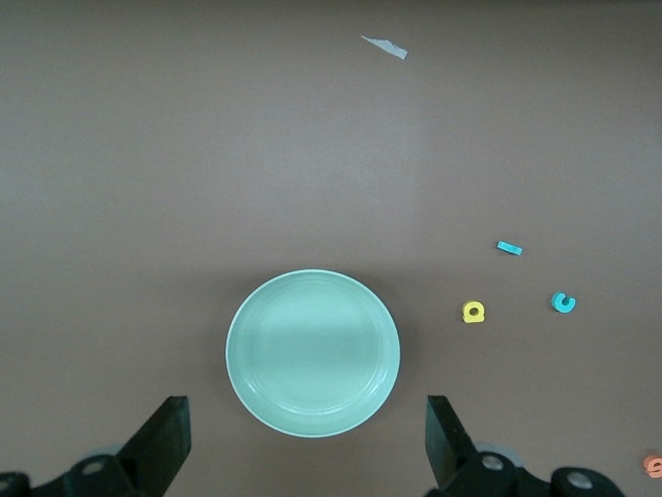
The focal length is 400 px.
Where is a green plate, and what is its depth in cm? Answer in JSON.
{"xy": [313, 346], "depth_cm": 47.4}
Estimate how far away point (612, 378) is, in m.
0.492
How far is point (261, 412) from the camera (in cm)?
46.2
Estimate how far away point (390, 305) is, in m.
0.477
